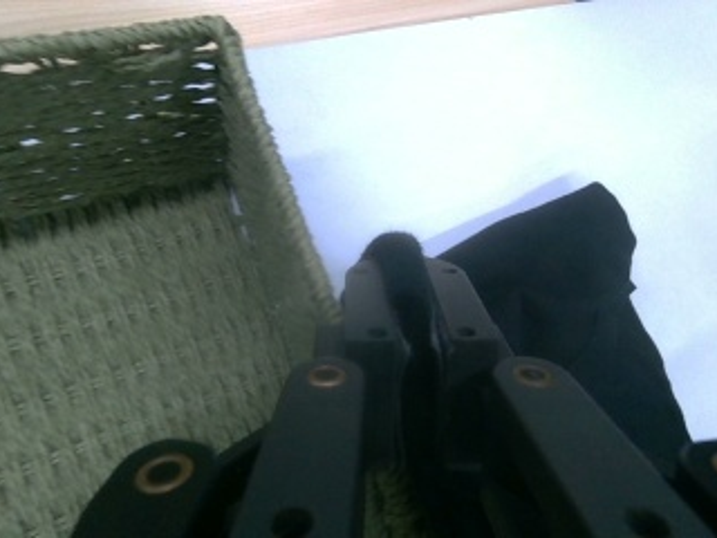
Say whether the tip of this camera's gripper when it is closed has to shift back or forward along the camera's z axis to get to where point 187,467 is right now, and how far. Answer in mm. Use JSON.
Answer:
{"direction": "back", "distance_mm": 54}

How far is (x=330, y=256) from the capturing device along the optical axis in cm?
26.9

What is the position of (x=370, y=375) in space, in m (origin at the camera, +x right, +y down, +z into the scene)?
(0.002, 0.018, 0.083)

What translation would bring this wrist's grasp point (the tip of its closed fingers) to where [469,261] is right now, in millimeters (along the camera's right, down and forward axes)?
(55, -12, 169)

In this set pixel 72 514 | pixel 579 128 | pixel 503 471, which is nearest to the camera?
pixel 503 471

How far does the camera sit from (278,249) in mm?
171

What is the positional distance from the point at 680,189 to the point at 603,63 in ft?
0.357

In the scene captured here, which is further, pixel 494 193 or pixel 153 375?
pixel 494 193

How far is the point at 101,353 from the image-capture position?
218mm

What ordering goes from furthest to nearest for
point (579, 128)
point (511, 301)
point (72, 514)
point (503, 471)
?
1. point (579, 128)
2. point (511, 301)
3. point (72, 514)
4. point (503, 471)

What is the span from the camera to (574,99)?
344 mm

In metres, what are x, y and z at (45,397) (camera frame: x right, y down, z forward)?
(-0.136, 0.056, 0.209)

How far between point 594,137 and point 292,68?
216 millimetres

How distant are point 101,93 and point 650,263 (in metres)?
0.343

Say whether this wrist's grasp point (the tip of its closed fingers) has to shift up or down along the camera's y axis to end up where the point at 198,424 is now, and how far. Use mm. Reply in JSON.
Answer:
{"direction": "down", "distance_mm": 65}

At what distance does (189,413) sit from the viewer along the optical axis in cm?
22.5

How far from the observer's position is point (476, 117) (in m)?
0.316

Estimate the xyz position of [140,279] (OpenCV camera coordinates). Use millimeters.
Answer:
(-104, 5, 229)

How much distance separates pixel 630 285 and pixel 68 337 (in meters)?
0.325

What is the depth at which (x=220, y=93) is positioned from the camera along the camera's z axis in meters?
0.171

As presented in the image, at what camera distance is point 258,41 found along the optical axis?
30.2 centimetres

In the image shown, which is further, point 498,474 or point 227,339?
point 227,339

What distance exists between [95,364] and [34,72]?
5.07 inches

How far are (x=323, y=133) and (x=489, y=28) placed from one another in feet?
0.490

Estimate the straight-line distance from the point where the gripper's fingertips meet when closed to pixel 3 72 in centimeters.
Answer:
12.7

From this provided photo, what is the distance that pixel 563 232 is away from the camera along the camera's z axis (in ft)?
0.989
